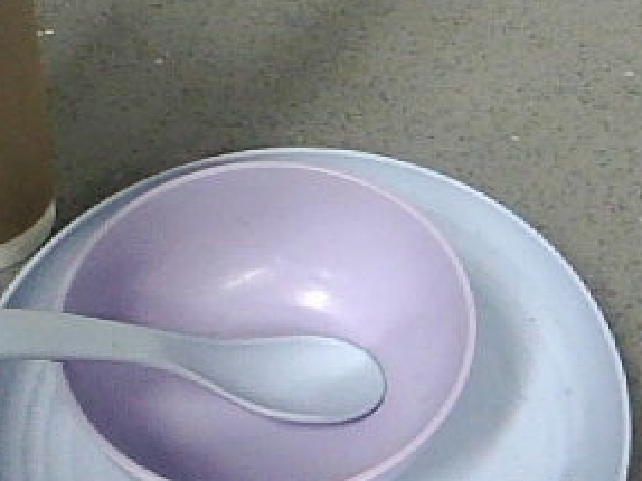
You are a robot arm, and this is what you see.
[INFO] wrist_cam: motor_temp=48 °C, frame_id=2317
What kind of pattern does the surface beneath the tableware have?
It is covered in small, fine speckles.
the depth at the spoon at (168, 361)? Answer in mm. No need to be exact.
361
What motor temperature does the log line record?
The log line records a motor temperature of 48 °C.
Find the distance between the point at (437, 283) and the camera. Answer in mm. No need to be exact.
385
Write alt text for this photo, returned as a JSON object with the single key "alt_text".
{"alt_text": "A pale blue spoon resting in a light purple bowl on a pale blue plate, set on a grey speckled surface."}
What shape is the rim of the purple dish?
The rim of the purple dish is round.
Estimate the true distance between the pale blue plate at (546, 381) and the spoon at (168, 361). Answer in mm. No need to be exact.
138
